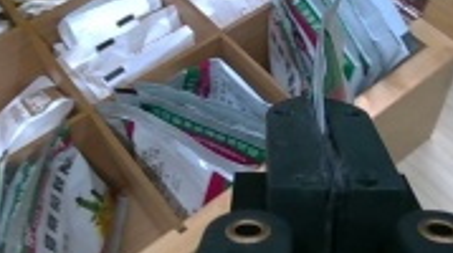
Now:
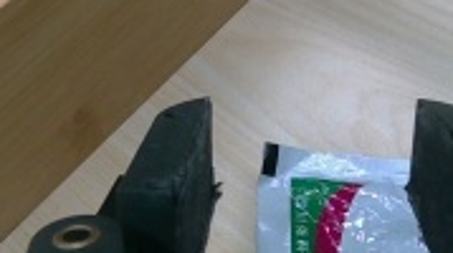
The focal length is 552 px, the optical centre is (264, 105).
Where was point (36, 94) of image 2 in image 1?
out of view
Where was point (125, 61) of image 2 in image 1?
hidden
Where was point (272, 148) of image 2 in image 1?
out of view
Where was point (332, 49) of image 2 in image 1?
out of view
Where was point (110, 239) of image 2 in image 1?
on the gripper
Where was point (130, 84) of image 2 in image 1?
out of view
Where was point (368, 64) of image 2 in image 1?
out of view
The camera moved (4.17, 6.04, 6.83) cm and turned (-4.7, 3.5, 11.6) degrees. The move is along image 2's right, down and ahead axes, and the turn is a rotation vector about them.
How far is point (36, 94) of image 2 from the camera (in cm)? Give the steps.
In image 1: out of view, so can't triangulate
Depth by eye ≈ 15.9 cm
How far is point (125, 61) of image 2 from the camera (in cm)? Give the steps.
In image 1: hidden, so can't triangulate
Depth by eye ≈ 18.3 cm
